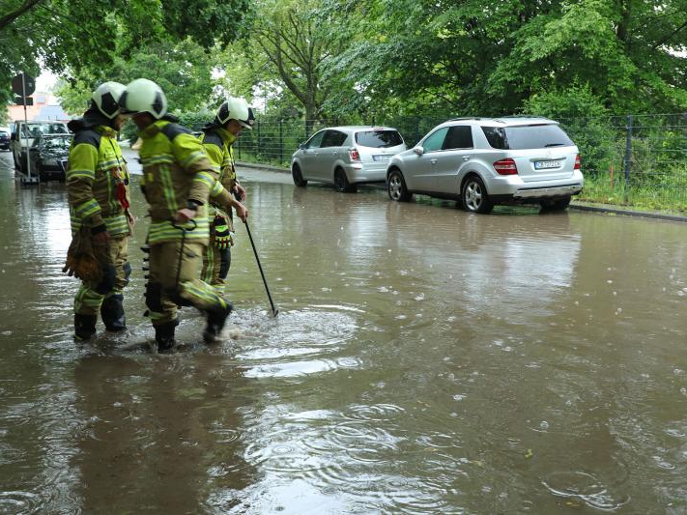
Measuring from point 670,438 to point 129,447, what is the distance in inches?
105

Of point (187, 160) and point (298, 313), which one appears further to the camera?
point (298, 313)

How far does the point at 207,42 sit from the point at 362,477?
16.2 metres

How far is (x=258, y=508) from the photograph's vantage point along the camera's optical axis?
11.7ft

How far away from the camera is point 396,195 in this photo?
19.3m

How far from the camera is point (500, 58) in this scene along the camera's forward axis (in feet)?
74.7

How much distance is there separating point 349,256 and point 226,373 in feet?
17.0

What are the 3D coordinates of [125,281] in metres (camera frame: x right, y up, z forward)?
(-1.63, -0.18, 6.57)

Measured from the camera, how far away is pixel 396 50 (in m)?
23.9

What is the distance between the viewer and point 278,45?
38733mm

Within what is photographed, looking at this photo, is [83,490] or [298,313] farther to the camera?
[298,313]

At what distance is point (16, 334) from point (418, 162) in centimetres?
1258

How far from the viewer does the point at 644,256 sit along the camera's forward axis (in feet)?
35.8

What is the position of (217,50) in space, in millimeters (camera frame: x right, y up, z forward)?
(-5639, 9282, 39435)

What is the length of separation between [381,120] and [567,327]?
845 inches

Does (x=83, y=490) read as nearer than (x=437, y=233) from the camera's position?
Yes

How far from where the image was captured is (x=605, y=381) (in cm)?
543

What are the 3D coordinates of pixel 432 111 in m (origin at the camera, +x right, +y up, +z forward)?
(2.61, 4.28, 25.83)

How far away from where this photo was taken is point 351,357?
5950 mm

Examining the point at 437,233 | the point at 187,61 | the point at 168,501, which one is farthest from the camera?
the point at 187,61

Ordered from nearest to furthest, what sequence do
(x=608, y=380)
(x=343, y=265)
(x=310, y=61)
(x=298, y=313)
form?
(x=608, y=380) < (x=298, y=313) < (x=343, y=265) < (x=310, y=61)

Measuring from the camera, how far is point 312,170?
23.4 m

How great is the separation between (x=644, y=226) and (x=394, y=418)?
36.2 feet
